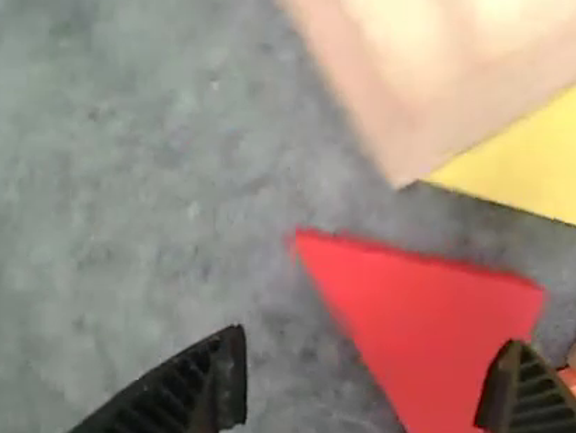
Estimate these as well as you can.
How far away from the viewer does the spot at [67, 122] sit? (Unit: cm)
Maybe 13.3 centimetres.
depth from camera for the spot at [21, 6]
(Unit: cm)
Maybe 12.5 centimetres.
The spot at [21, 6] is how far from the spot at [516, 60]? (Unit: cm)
Around 10.5 centimetres.
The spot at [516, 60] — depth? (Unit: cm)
14.4 centimetres.
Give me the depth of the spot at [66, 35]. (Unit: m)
The spot at [66, 35] sits about 0.128 metres away.
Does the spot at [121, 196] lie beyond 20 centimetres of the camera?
No.
